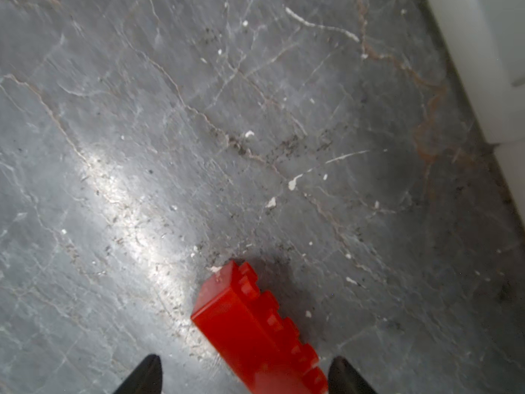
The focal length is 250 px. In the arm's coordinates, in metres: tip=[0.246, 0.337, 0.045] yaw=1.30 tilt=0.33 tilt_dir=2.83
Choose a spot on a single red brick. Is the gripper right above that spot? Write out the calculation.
Single red brick: at (260, 349)
Where the gripper would land: (252, 367)
Offset right in the image ~ 0.002 m
Offset up in the image ~ 0.008 m
Image right, in the arm's axes = (cos(yaw), sin(yaw)) = (cos(1.30), sin(1.30)) = (0.267, 0.964)
Image up, in the arm's axes = (-sin(yaw), cos(yaw)) = (-0.964, 0.267)
Move = offset right * image right + offset up * image up = 0.002 * (0.267, 0.964) + 0.008 * (-0.964, 0.267) = (-0.007, 0.004) m
New position = tip + move = (0.246, 0.337) + (-0.007, 0.004) = (0.239, 0.341) m
Length of the move = sqrt((-0.007)**2 + 0.004**2) = 0.008 m
Lined up (within 0.02 m)? 0.008 < 0.02, so yes
